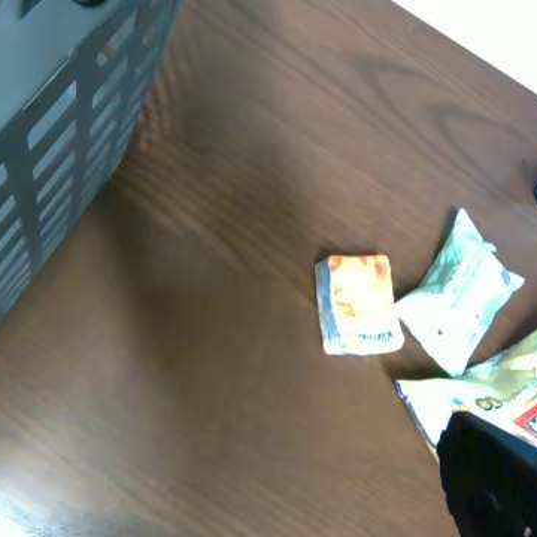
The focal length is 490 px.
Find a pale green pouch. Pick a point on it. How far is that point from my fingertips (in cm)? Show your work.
Where the fingertips would meet: at (198, 441), depth ≈ 9.5 cm
Pale green pouch: at (449, 308), depth ≈ 37.2 cm
Ahead = object depth − fingertip depth = 37.2 − 9.5 = 27.7 cm
Right of the fingertips ≈ 19.1 cm
Down from the fingertips ≈ -0.4 cm
Total distance = √(ahead² + right² + down²) = √(27.7² + 19.1² + (-0.4)²) = 33.6 cm
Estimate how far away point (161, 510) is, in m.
0.320
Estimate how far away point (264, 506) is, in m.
0.335
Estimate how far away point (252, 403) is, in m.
0.353
